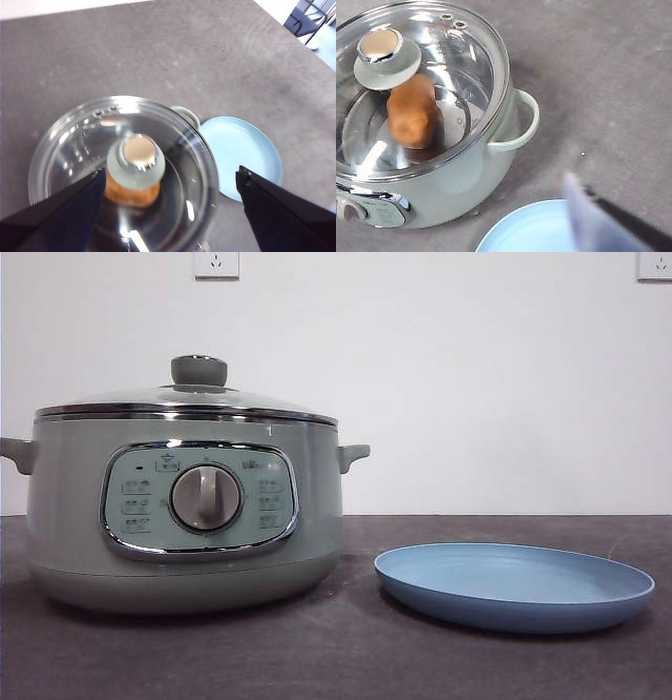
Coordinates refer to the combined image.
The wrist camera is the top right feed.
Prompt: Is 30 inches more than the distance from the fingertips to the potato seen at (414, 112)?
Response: Yes.

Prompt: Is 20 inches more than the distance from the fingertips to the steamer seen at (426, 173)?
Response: Yes.

